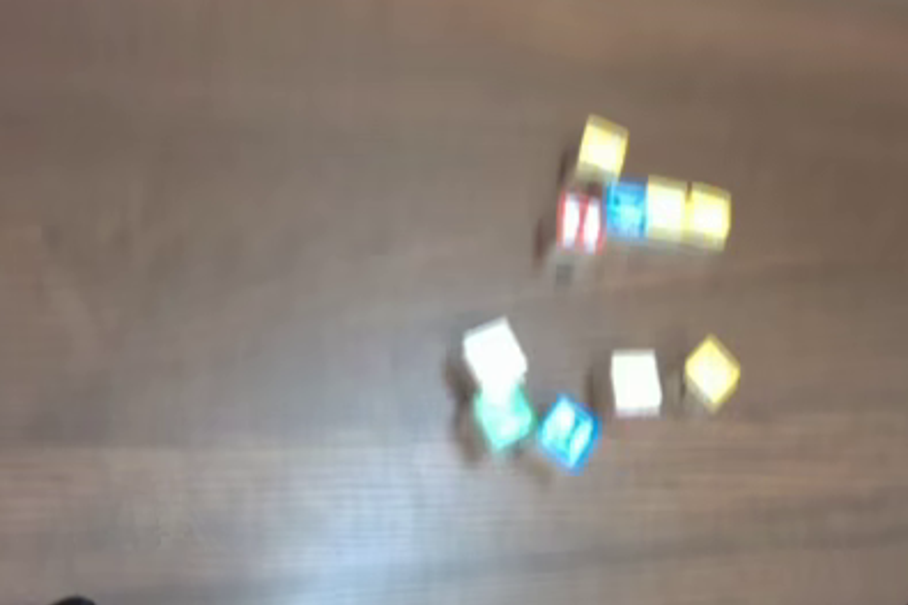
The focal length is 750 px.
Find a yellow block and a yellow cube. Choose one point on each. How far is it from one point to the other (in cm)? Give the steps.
Yellow block: at (709, 203), depth ≈ 49.4 cm
Yellow cube: at (709, 376), depth ≈ 45.3 cm
Offset in the image plane ≈ 11.5 cm
Depth offset = 49.4 − 45.3 = 4.1 cm
Total distance = √(offset in the image plane² + depth offset²) = √(11.5² + 4.1²) = 12.2 cm
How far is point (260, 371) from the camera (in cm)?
40.5
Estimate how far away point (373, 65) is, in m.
0.49
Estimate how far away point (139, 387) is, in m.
0.38
